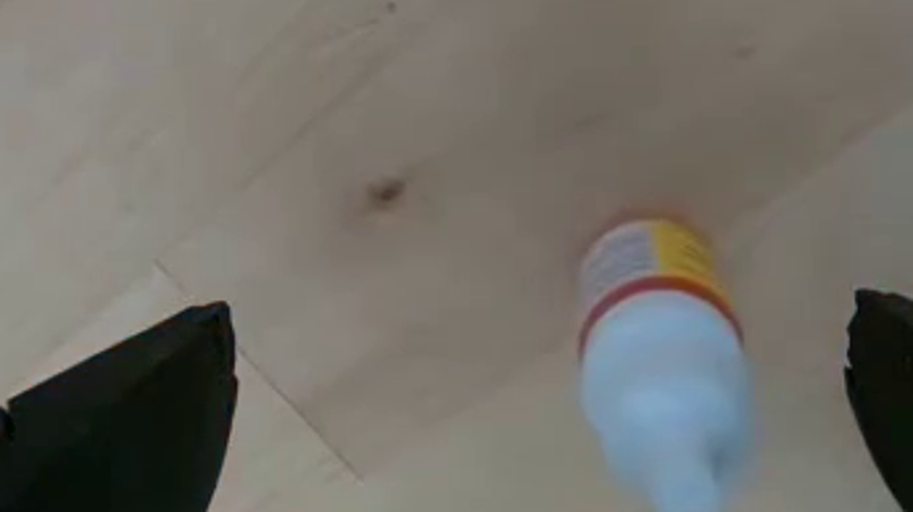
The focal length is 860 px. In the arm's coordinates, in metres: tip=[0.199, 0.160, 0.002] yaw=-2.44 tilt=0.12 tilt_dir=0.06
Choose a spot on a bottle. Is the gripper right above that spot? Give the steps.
Bottle: pixel (663, 386)
Spot straight below the gripper: (536, 260)
Error right in the picture ≈ 0.014 m
Error up in the picture ≈ -0.002 m
Picture right, in the arm's axes = (cos(yaw), sin(yaw)) = (cos(-2.44), sin(-2.44)) = (-0.764, -0.645)
Picture up, in the arm's axes = (-sin(yaw), cos(yaw)) = (0.645, -0.764)
Move = error right * picture right + error up * picture up = 0.014 * (-0.764, -0.645) + (-0.002) * (0.645, -0.764) = (-0.012, -0.008) m
Target = tip + move = (0.199, 0.160) + (-0.012, -0.008) = (0.187, 0.152) m
Length of the move = sqrt((-0.012)^2 + (-0.008)^2) = 0.014 m
Lined up (within 0.02 m)? 0.014 < 0.02, so yes
